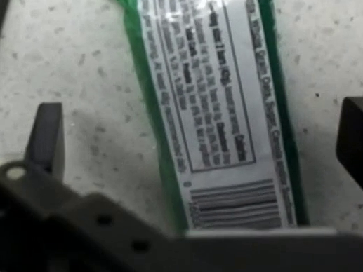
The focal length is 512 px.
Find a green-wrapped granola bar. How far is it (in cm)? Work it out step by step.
Location: (212, 61)
Endpoints: (138, 77), (278, 57)
Span in the image = √((278 − 138)² + (77 − 57)²) = 141 px
True span ≈ 4.0 cm
Distance = focal length × true span / span in the image = 512 × 4.0 / 141 = 14.5 cm
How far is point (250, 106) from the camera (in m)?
0.145
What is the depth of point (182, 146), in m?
0.152
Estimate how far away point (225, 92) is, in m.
0.145
